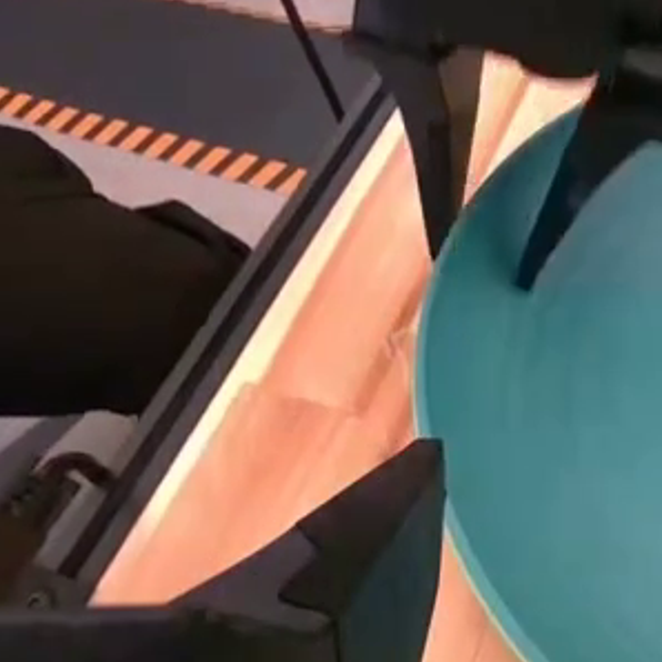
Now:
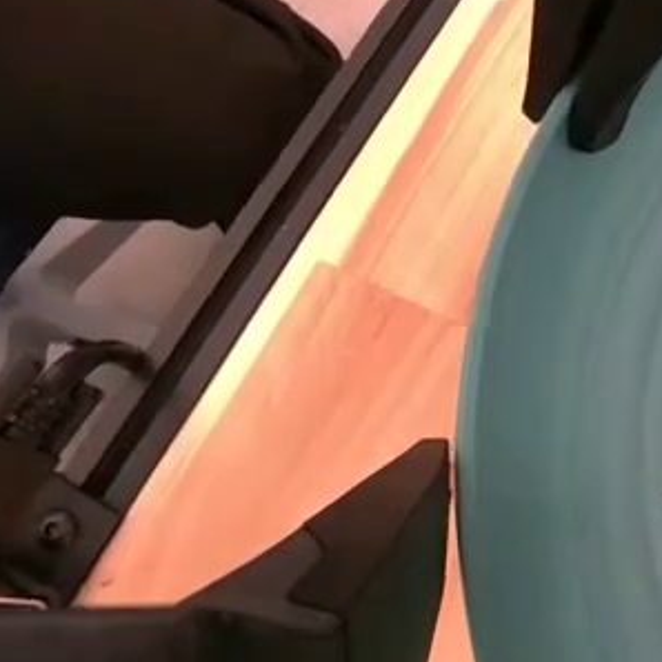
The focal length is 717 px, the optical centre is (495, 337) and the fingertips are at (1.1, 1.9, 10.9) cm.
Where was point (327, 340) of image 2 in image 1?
[251, 439]
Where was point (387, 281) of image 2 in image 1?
[295, 390]
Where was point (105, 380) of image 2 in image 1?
[80, 480]
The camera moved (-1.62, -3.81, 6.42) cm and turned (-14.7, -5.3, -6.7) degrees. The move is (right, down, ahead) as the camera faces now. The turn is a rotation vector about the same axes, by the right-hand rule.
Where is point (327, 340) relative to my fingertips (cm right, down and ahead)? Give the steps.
Same point in image 1: (251, 439)
Lens distortion: small
Without the rotation = (251, 439) rotated by (14.7, 5.3, 6.7) degrees = (324, 229)
Parallax in y = 229 - 340 = -111 px
Pixels from centre = 229 - 337 = -108 px
Depth = (focal length · move down - pixels from centre · move ahead) / parallax = (717 · (-3.81) - (-108) · 6.42) / (-111) = (-2731.77 - (-693.36)) / (-111) = -2038.41 / (-111) = 18.4 cm
Right of the camera = (x - centre x) · depth / focal length = (327 - 495) · 18.4 / 717 = -4.3 cm
Down from the camera = (y - centre y) · depth / focal length = (340 - 337) · 18.4 / 717 = 0.1 cm
From the fingertips = (right, down, depth) - fingertips = (-4.3, 0.1, 18.4) - (1.1, 1.9, 10.9) = (-5.4, -1.8, 7.5) cm
Between the fingers? no
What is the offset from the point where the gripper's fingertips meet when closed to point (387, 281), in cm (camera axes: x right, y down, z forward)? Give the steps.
Same point in image 1: (295, 390)
Lens distortion: small
Without the rotation = (295, 390) rotated by (14.7, 5.3, 6.7) degrees = (368, 186)
Parallax in y = 186 - 281 = -95 px
Pixels from centre = 186 - 337 = -151 px
Depth = (focal length · move down - pixels from centre · move ahead) / parallax = (717 · (-3.81) - (-151) · 6.42) / (-95) = (-2731.77 - (-969.42)) / (-95) = -1762.35 / (-95) = 18.6 cm
Right of the camera = (x - centre x) · depth / focal length = (387 - 495) · 18.6 / 717 = -2.8 cm
Down from the camera = (y - centre y) · depth / focal length = (281 - 337) · 18.6 / 717 = -1.5 cm
From the fingertips = (right, down, depth) - fingertips = (-2.8, -1.5, 18.6) - (1.1, 1.9, 10.9) = (-3.9, -3.4, 7.7) cm
Between the fingers? no
